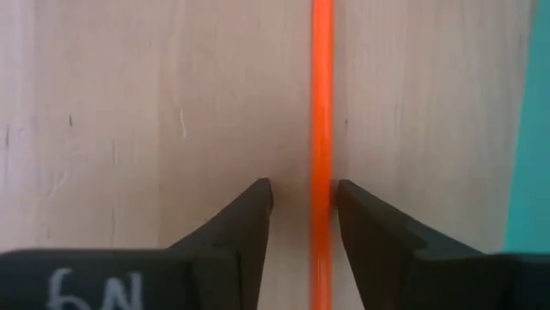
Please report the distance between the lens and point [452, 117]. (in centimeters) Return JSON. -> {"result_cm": 8.9}
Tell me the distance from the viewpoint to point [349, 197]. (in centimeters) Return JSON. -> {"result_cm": 8.5}
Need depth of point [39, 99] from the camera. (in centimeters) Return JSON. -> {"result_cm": 9.2}
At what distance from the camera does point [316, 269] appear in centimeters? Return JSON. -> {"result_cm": 9.7}
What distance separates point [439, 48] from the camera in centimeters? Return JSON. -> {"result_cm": 8.7}
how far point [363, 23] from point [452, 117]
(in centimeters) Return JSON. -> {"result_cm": 4.1}
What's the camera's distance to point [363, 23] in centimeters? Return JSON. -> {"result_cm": 8.8}
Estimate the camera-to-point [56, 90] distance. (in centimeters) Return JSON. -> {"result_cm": 9.2}
